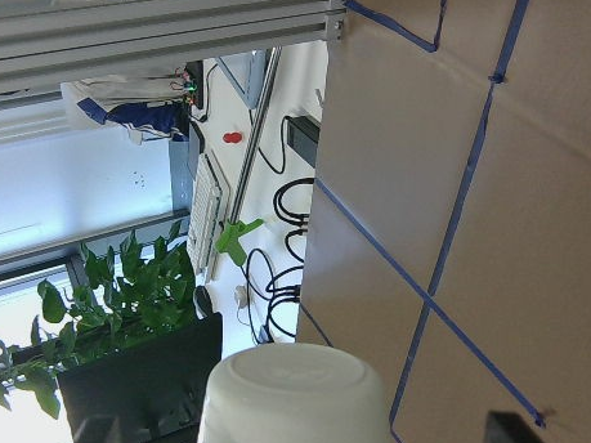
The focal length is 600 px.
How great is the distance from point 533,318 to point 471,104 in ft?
0.615

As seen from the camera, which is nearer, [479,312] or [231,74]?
[479,312]

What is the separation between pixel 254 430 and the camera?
164mm

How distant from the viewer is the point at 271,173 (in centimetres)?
109.1

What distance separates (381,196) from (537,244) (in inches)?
8.14

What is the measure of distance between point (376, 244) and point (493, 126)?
0.241 m

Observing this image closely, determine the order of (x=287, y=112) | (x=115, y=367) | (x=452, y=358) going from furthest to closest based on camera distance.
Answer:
(x=115, y=367), (x=287, y=112), (x=452, y=358)

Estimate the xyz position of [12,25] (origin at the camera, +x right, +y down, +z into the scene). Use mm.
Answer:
(-231, -160, 472)

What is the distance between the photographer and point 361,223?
725 mm

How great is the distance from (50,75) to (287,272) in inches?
21.46

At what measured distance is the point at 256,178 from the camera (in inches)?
45.42

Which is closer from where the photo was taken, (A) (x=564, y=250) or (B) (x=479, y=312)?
(A) (x=564, y=250)

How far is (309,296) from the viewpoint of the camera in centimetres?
91.3

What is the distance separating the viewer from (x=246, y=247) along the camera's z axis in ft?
4.302

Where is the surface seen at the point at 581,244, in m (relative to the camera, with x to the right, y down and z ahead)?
(0.211, 0.017, 0.458)

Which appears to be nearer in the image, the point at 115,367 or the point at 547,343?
the point at 547,343

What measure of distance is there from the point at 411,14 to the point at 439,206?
0.593 ft

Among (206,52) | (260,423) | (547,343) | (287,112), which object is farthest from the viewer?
(287,112)

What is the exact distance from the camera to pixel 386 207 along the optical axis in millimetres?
668

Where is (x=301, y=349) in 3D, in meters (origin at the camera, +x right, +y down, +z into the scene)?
(0.002, 0.043, 0.202)

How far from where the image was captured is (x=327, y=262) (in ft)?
2.726

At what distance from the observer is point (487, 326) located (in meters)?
0.574

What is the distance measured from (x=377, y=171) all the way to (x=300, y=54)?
0.307 m
